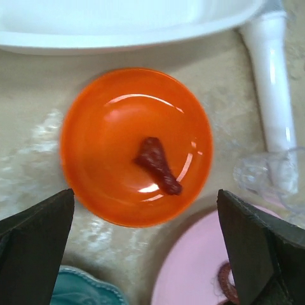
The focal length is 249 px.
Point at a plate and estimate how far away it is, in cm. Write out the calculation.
Position in the image: (136, 146)
Edges: (136, 68), (136, 227)
Span in pixels = 227 - 68 = 159 px
Real span ≈ 14.9 cm
Distance from the camera = focal length * real span / span in pixels = 249 * 14.9 / 159 = 23.3 cm
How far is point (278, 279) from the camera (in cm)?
7.6
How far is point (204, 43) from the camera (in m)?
0.28
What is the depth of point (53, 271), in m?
0.12
